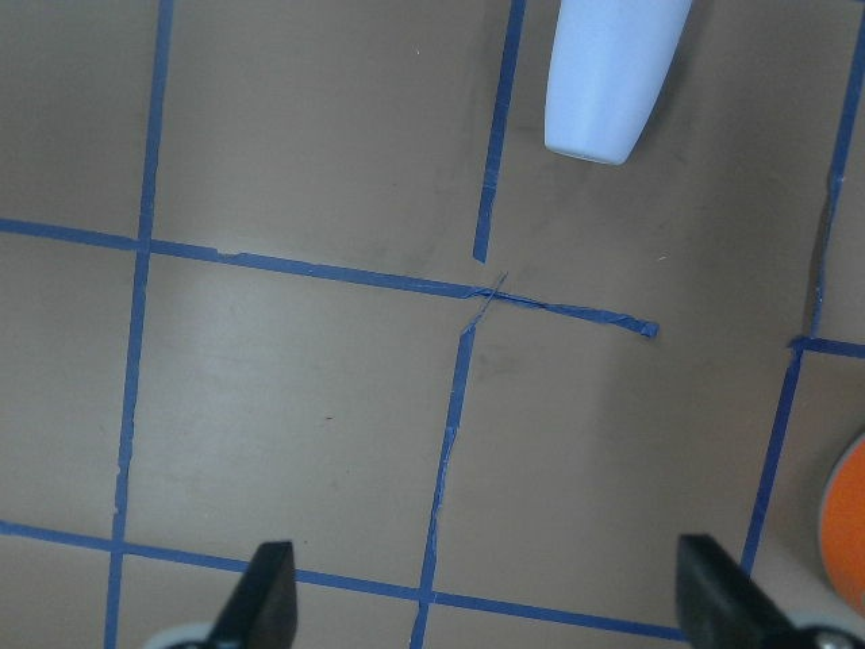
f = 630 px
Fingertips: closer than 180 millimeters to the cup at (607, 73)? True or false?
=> false
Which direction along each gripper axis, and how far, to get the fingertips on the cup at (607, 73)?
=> right: 90 millimeters, up: 182 millimeters, forward: 235 millimeters
